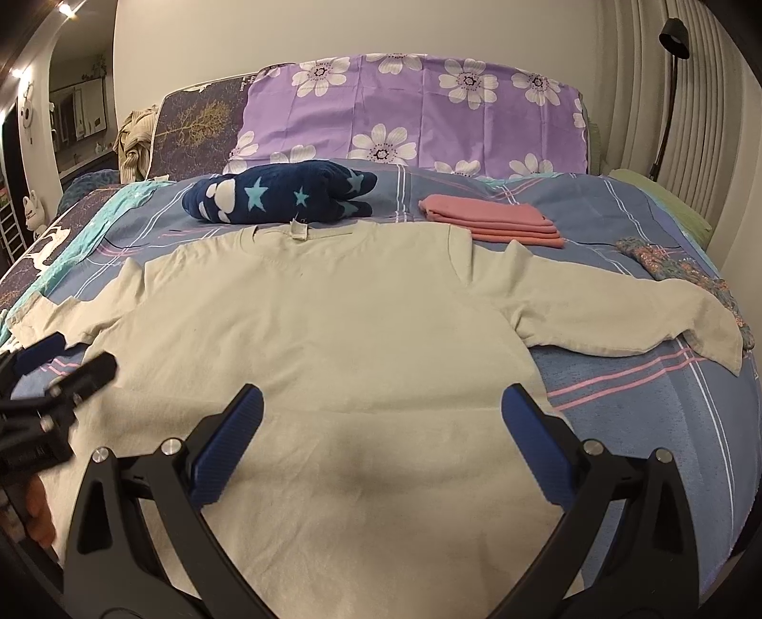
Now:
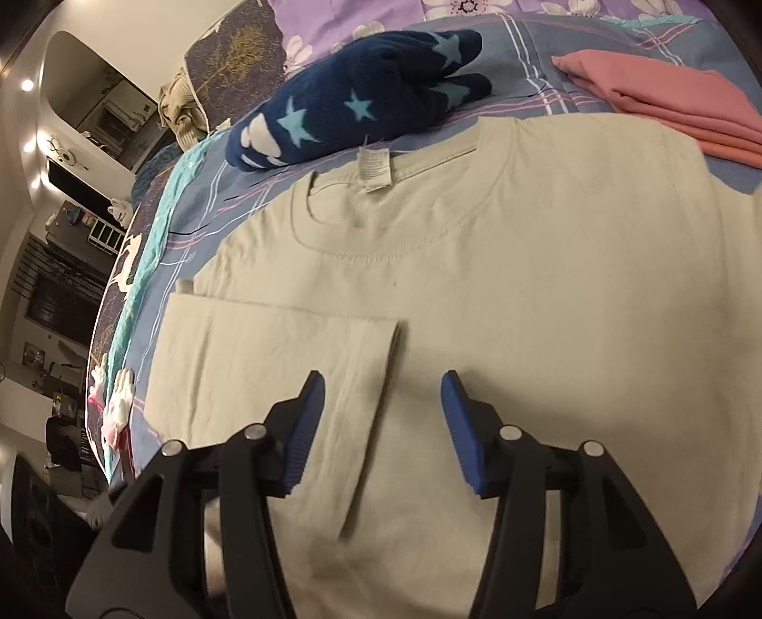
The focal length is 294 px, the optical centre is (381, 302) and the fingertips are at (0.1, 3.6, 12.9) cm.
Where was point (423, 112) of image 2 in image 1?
[329, 212]
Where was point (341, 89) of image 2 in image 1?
[295, 184]
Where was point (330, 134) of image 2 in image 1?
[273, 208]
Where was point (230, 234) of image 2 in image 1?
[186, 244]
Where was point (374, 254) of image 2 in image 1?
[292, 263]
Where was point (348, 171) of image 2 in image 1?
[283, 227]
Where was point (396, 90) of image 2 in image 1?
[321, 195]
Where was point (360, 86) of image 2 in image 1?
[306, 186]
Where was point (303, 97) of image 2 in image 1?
[269, 180]
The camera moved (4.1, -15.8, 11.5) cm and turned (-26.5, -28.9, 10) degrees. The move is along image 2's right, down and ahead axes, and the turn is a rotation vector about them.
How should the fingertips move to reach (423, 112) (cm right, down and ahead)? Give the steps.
Match in image 1: (329, 212)
Lens distortion: too large to triangulate
Depth by eye ≈ 19.7 cm
Right of the camera ≈ 3.3 cm
Down from the camera ≈ -15.1 cm
Offset = (right, down, depth) − fingertips = (3.3, -15.1, 19.7) − (0.1, 3.6, 12.9) = (3.2, -18.7, 6.8) cm
Between the fingers? no
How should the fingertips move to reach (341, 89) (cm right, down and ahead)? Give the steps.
Match in image 1: (295, 184)
Lens distortion: too large to triangulate
Depth by eye ≈ 18.2 cm
Right of the camera ≈ -3.1 cm
Down from the camera ≈ -16.5 cm
Offset = (right, down, depth) − fingertips = (-3.1, -16.5, 18.2) − (0.1, 3.6, 12.9) = (-3.2, -20.1, 5.3) cm
Between the fingers? no
